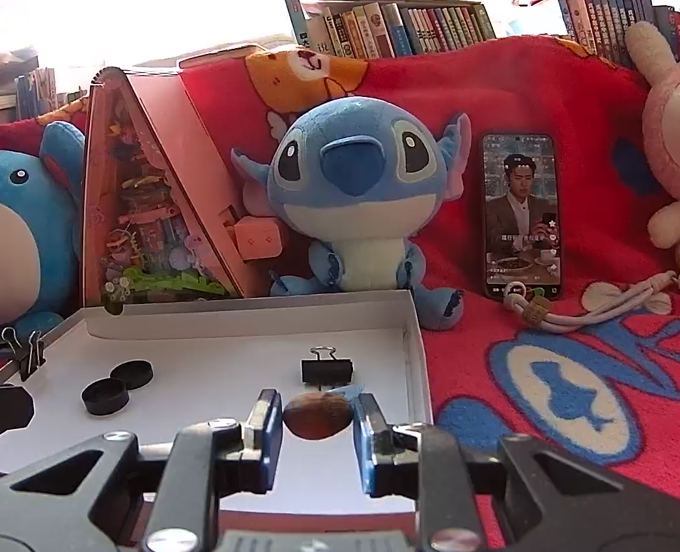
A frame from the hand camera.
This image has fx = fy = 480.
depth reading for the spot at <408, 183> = 0.370 metres
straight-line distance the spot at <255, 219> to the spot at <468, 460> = 0.368 metres
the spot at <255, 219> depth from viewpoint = 0.428 metres
